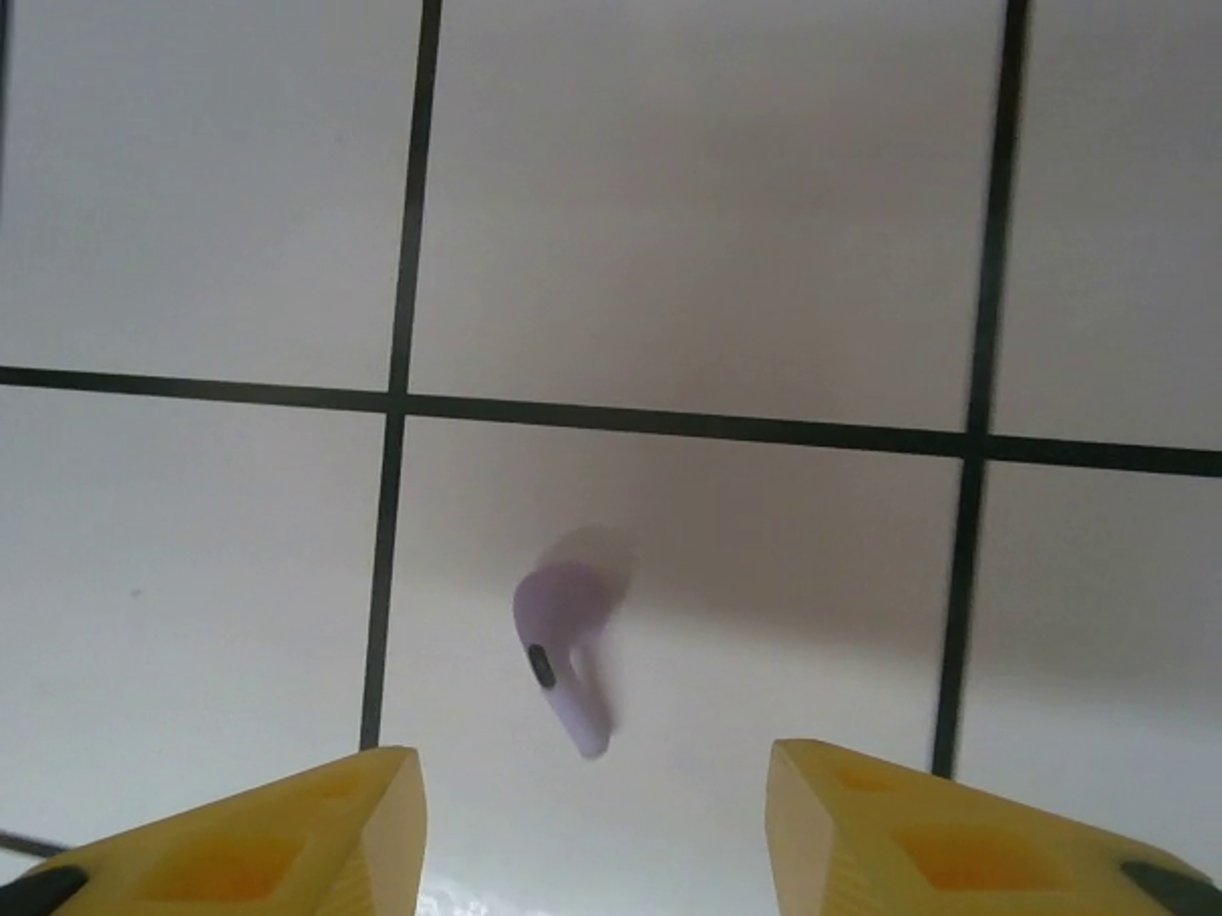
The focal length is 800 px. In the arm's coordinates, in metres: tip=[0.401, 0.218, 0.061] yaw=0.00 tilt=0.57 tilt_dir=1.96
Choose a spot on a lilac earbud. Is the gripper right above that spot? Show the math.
Lilac earbud: pixel (562, 598)
Going straight down, the gripper lands at: (656, 704)
Error right in the picture ~ -0.014 m
Error up in the picture ~ 0.019 m
Picture right, in the arm's axes = (cos(yaw), sin(yaw)) = (cos(0.00), sin(0.00)) = (1.000, 0.000)
Picture up, in the arm's axes = (-sin(yaw), cos(yaw)) = (0.000, 1.000)
Move = error right * picture right + error up * picture up = -0.014 * (1.000, 0.000) + 0.019 * (0.000, 1.000) = (-0.014, 0.019) m
New position = tip + move = (0.401, 0.218) + (-0.014, 0.019) = (0.387, 0.237) m
Length of the move = sqrt((-0.014)**2 + 0.019**2) = 0.024 m
Lined up (within 0.02 m)? 0.024 >= 0.02, so no
